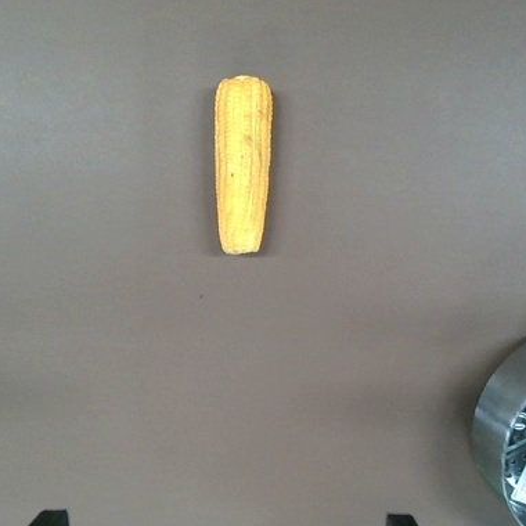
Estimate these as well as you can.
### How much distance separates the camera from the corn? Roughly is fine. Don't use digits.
forty-six centimetres

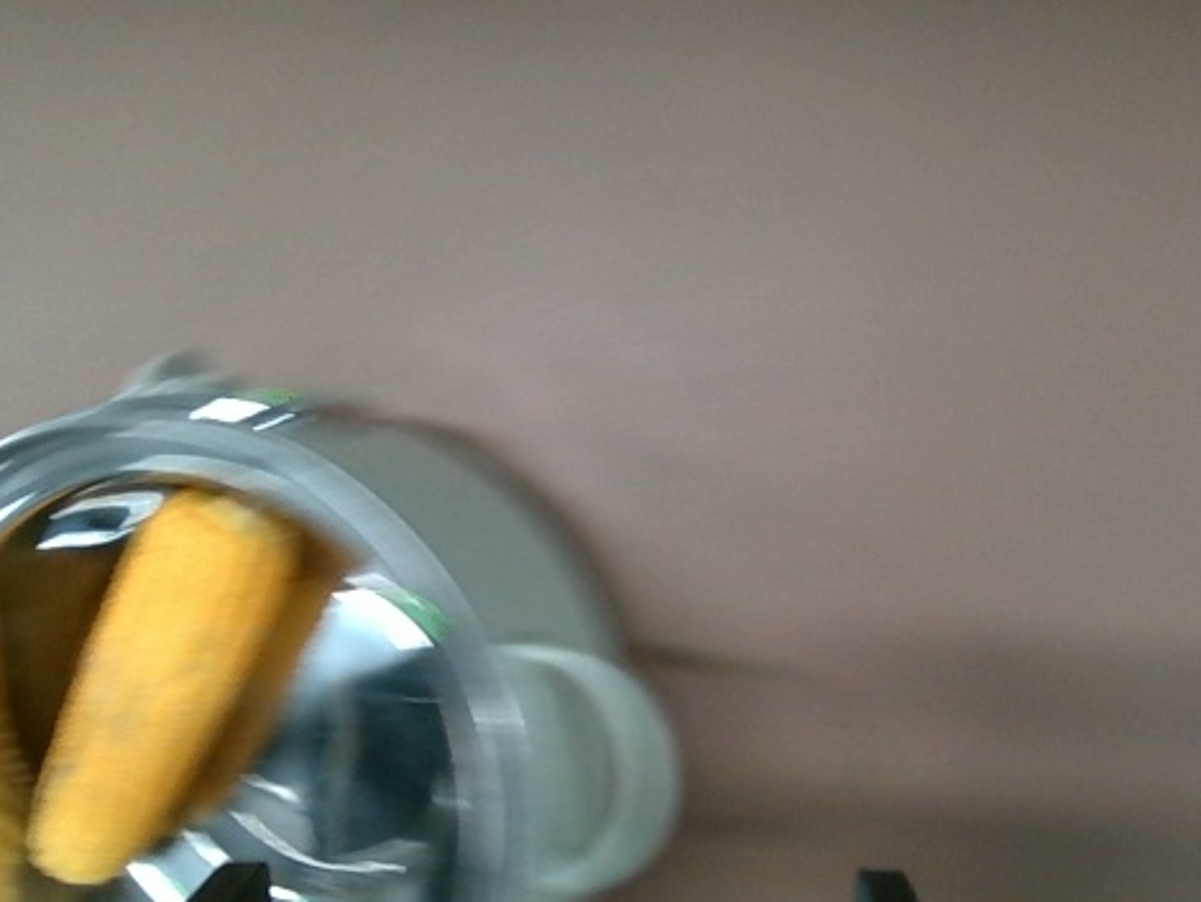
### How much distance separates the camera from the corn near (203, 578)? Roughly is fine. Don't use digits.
thirty centimetres

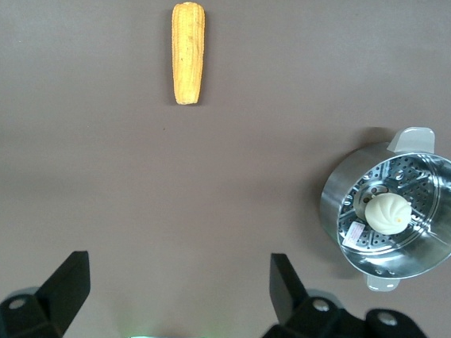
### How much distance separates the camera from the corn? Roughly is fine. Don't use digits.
forty-seven centimetres

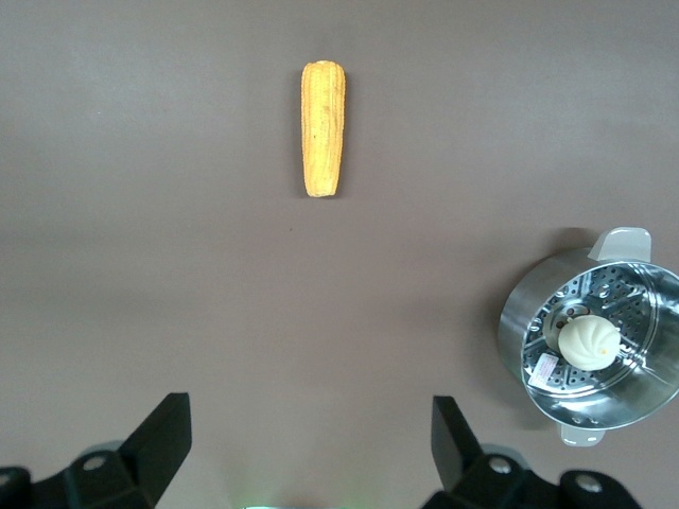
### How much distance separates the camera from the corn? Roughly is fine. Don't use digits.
forty-six centimetres

